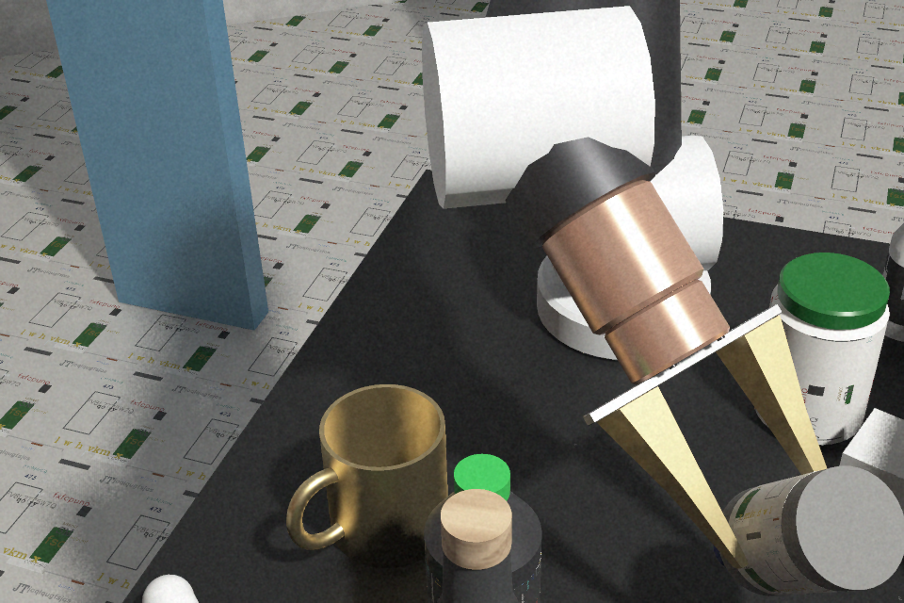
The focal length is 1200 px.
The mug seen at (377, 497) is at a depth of 29.2 inches.
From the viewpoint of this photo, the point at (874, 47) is 125.5 inches away.
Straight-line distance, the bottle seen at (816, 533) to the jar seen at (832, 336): 9.1 inches.
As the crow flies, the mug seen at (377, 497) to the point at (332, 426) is 2.5 inches.
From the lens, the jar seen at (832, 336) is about 31.3 inches away.
